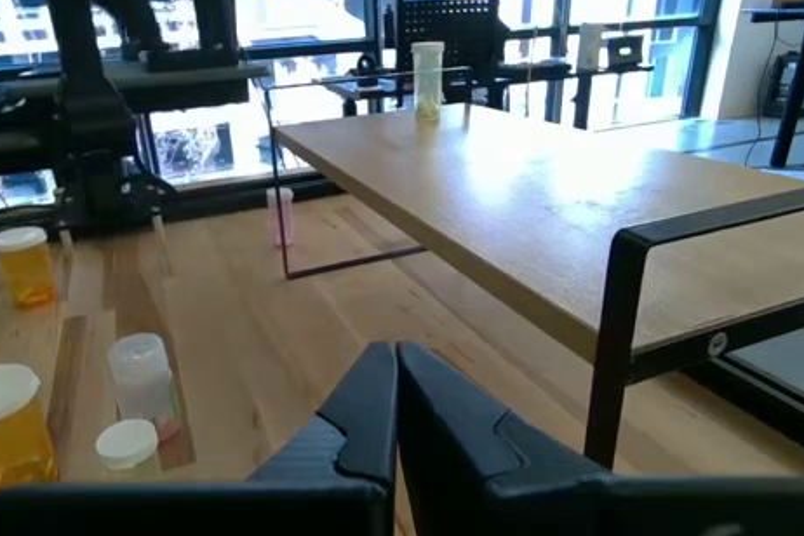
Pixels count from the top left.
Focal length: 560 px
the wide white cap located at (136, 354) z-depth - 32.4 centimeters
the wide white cap located at (136, 354) grip opening - 3.2 centimeters
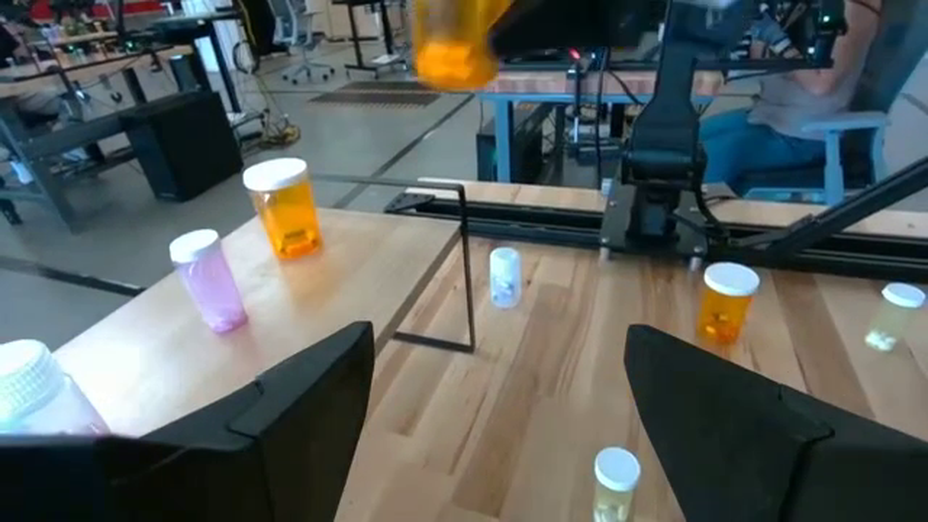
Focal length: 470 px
the white cap located at (730, 277) z-depth - 43.6 centimeters
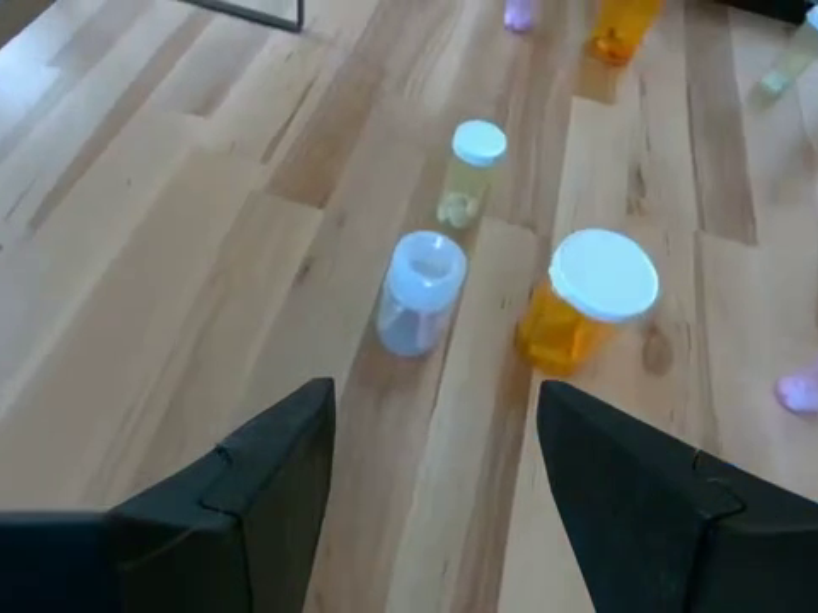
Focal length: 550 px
the orange bottle located at (595, 292) z-depth - 22.7 centimeters
